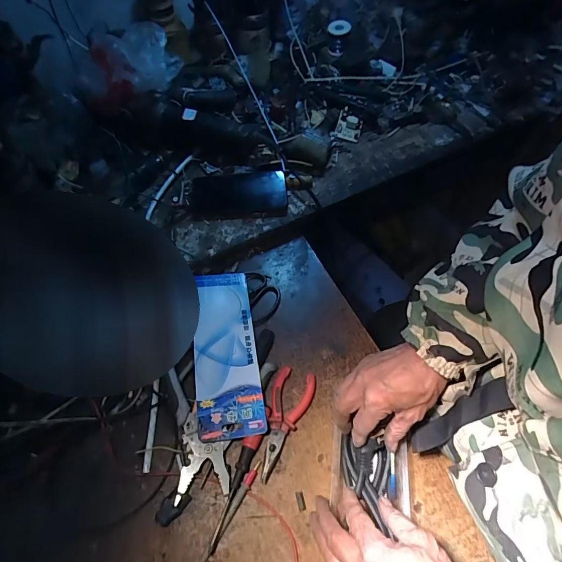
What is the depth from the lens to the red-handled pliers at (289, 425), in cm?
49.7
